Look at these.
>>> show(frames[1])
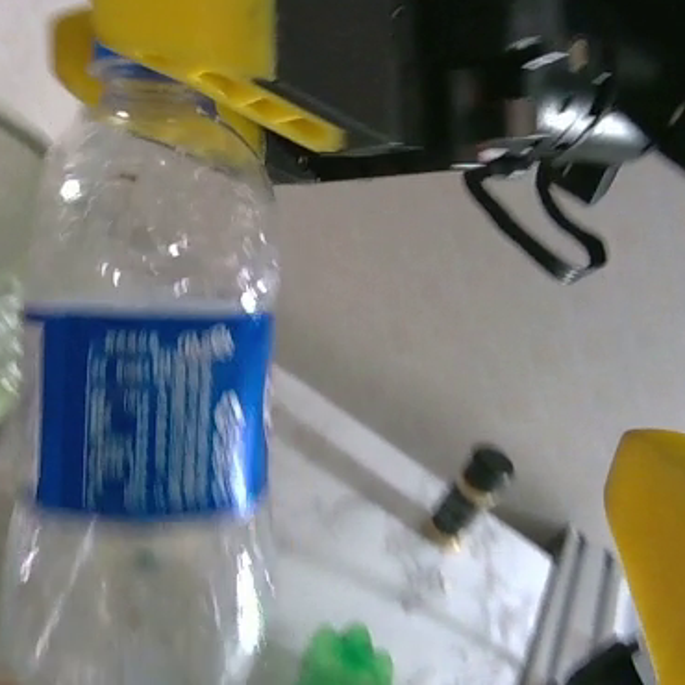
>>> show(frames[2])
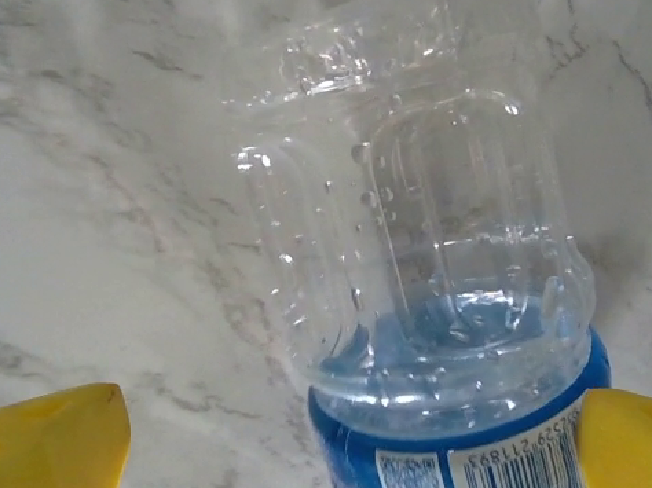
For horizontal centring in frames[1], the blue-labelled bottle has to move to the right.
